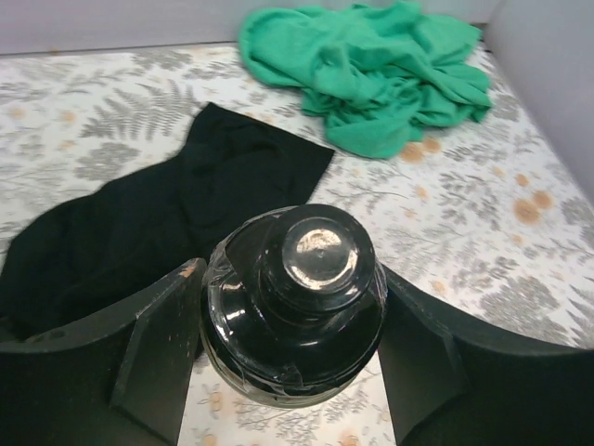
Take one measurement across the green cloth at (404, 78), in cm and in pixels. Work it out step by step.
Real size ≈ 32.8 cm
Edges: (275, 85), (485, 75)
Apparent size = √((485 − 275)² + (85 − 75)²) = 210 px
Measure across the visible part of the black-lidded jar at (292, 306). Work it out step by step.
Real size ≈ 6.1 cm
Edges: (200, 306), (385, 306)
Apparent size = 385 − 200 = 185 px
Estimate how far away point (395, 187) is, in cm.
48.5
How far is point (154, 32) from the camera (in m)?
0.54
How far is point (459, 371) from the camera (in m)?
0.07
